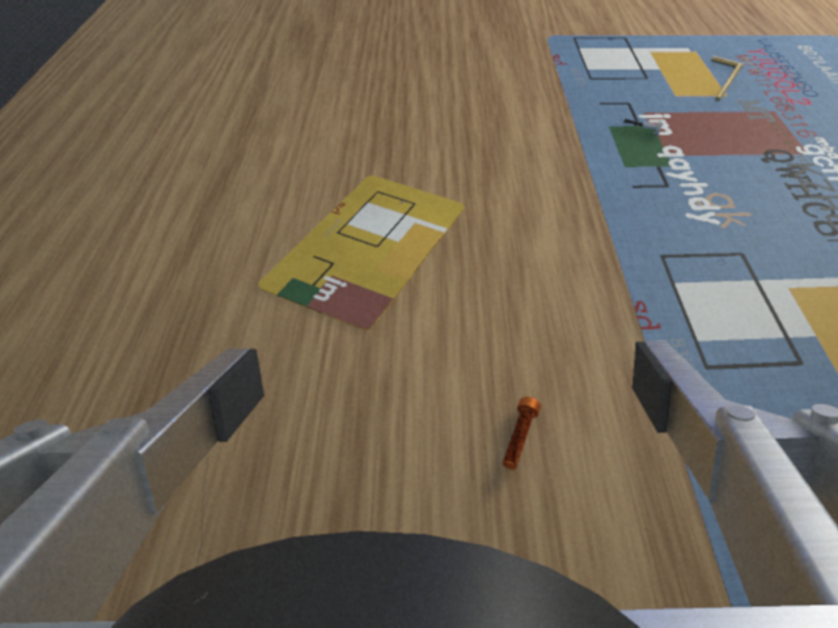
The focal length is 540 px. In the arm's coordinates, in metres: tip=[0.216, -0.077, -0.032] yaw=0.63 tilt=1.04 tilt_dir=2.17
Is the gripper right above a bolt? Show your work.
Bolt: at (521, 431)
Going straight down, the gripper lands at: (451, 458)
Error right in the image ≈ 0.023 m
Error up in the image ≈ 0.006 m
Image right, in the arm's axes = (cos(yaw), sin(yaw)) = (cos(0.63), sin(0.63)) = (0.808, 0.589)
Image up, in the arm's axes = (-sin(yaw), cos(yaw)) = (-0.589, 0.808)
Move = error right · image right + error up · image up = 0.023 · (0.808, 0.589) + 0.006 · (-0.589, 0.808) = (0.015, 0.018) m
Target = tip + move = (0.216, -0.077) + (0.015, 0.018) = (0.231, -0.059) m
Distance to move = √(0.015² + 0.018²) = 0.023 m
Lined up (within 0.02 m)? 0.023 ≥ 0.02, so no
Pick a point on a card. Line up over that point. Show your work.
Card: at (363, 251)
Going straight down, the gripper lands at: (451, 458)
Error right in the image ≈ -0.040 m
Error up in the image ≈ 0.096 m
Image right, in the arm's axes = (cos(yaw), sin(yaw)) = (cos(0.63), sin(0.63)) = (0.808, 0.589)
Image up, in the arm's axes = (-sin(yaw), cos(yaw)) = (-0.589, 0.808)
Move = error right · image right + error up · image up = -0.040 · (0.808, 0.589) + 0.096 · (-0.589, 0.808) = (-0.089, 0.054) m
Target = tip + move = (0.216, -0.077) + (-0.089, 0.054) = (0.127, -0.023) m
Distance to move = √((-0.089)² + 0.054²) = 0.104 m
Lined up before the move (within 0.02 m)? 0.104 ≥ 0.02, so no
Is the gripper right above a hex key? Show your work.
Hex key: at (731, 77)
Going straight down, the gripper lands at: (451, 458)
Error right in the image ≈ 0.173 m
Error up in the image ≈ 0.258 m
Image right, in the arm's axes = (cos(yaw), sin(yaw)) = (cos(0.63), sin(0.63)) = (0.808, 0.589)
Image up, in the arm's axes = (-sin(yaw), cos(yaw)) = (-0.589, 0.808)
Move = error right · image right + error up · image up = 0.173 · (0.808, 0.589) + 0.258 · (-0.589, 0.808) = (-0.012, 0.310) m
Target = tip + move = (0.216, -0.077) + (-0.012, 0.310) = (0.204, 0.233) m
Distance to move = √((-0.012)² + 0.310²) = 0.310 m
Lined up (within 0.02 m)? 0.310 ≥ 0.02, so no
